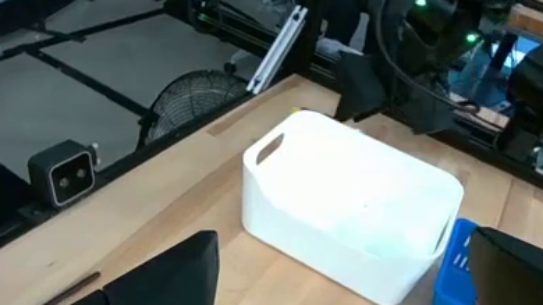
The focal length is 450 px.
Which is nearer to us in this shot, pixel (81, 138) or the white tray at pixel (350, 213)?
Pretty sure it's the white tray at pixel (350, 213).
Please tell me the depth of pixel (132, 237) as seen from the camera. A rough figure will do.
About 425 mm.
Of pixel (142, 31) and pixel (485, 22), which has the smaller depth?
Pixel (485, 22), I think.
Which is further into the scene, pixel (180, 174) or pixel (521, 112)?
Pixel (521, 112) sits farther back.
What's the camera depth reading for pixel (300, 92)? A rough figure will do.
707 mm or so.
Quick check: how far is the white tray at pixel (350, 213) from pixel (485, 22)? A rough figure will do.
Close to 243 mm.
